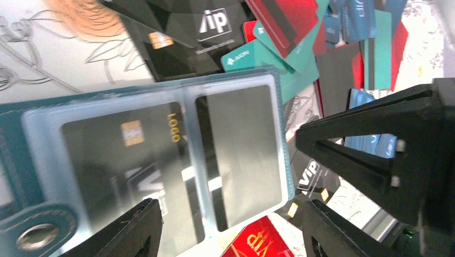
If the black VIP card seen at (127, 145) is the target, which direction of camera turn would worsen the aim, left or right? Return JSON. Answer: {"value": "right"}
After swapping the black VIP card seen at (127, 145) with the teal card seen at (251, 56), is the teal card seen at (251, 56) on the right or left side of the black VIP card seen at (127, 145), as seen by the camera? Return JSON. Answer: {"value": "left"}
